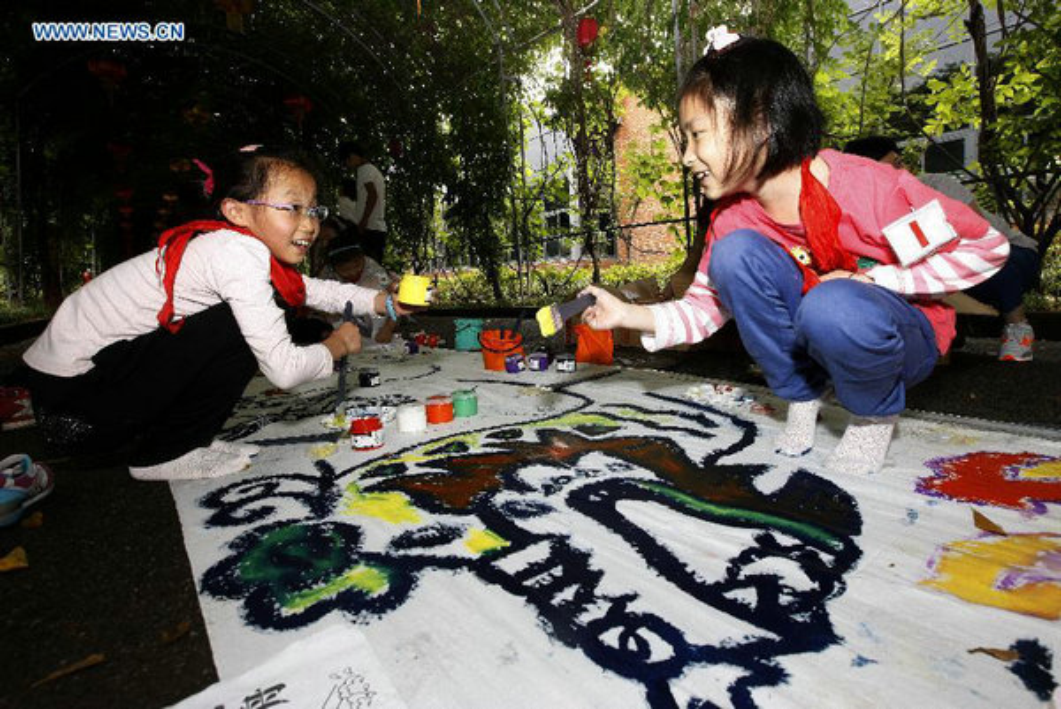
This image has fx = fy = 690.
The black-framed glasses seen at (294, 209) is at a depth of 42 inches.
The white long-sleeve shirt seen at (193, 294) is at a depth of 41 inches.
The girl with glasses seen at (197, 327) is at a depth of 42 inches.
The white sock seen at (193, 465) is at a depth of 43 inches.
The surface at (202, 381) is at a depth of 43 inches.
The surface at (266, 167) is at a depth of 42 inches.
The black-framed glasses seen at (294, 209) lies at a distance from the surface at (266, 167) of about 3 inches.
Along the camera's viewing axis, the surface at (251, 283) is 40 inches out.
